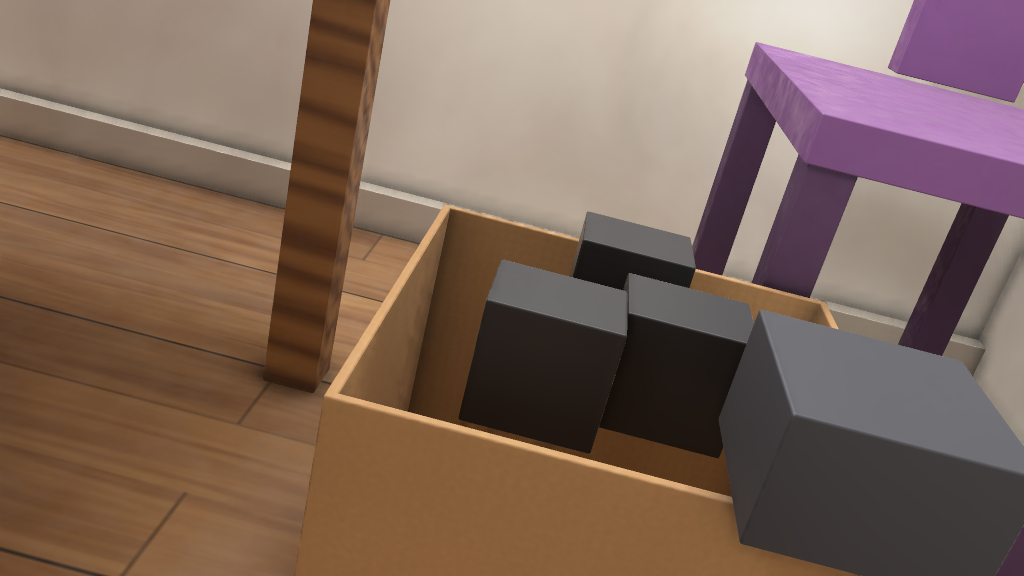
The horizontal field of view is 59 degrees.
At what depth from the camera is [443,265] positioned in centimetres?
94.7

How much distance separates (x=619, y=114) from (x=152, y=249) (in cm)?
83.2

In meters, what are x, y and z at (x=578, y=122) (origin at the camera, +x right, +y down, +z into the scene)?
(0.121, -0.301, 1.655)

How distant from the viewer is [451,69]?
1.646 metres

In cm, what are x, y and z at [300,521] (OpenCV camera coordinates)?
(-22.6, 24.9, 97.2)

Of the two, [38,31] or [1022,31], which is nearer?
[1022,31]

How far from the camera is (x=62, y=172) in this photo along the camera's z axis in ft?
5.468

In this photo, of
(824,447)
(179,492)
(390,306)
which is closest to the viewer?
(824,447)

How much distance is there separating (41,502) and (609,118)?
1109mm

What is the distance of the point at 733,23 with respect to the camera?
1.558 m

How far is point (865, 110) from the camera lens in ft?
3.046

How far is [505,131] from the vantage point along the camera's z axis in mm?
1678

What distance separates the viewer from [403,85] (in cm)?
166.8

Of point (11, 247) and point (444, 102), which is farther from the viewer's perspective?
point (444, 102)

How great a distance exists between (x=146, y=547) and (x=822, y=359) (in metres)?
0.673

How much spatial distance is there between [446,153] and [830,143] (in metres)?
0.955

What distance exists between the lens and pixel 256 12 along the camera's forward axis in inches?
64.93

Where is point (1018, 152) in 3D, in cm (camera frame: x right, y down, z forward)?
(50.3, -13.5, 90.4)

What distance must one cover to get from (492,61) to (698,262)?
1.786ft

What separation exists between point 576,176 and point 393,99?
0.367 m

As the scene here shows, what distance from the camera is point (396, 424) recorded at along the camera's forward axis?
56.5 centimetres

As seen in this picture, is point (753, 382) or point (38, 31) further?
point (38, 31)

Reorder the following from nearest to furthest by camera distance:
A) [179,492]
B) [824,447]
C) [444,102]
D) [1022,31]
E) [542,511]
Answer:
[824,447]
[542,511]
[179,492]
[1022,31]
[444,102]
